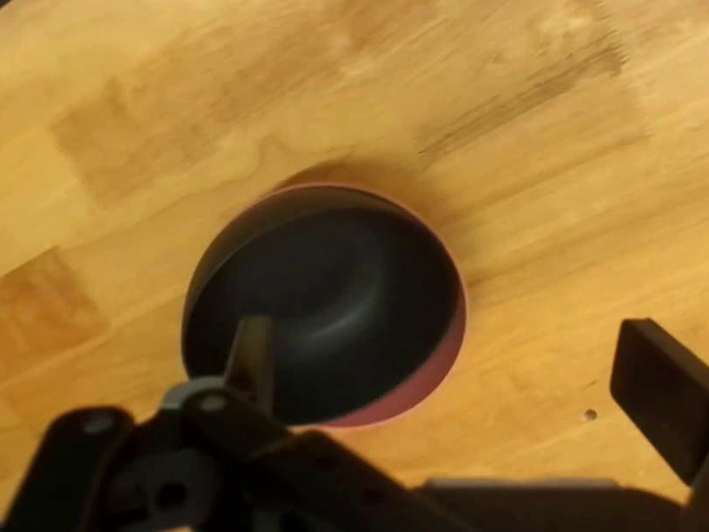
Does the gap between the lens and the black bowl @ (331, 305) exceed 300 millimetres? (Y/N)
Y.

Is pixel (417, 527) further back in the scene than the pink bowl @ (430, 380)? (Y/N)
N.

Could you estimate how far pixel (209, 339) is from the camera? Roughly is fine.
425 millimetres.

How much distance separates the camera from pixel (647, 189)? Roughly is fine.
422 millimetres.

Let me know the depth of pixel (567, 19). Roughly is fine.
390 millimetres.

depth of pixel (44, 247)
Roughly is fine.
469 millimetres.

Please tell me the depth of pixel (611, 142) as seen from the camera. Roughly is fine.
414 millimetres.

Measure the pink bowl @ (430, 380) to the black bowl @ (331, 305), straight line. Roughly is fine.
88 millimetres.

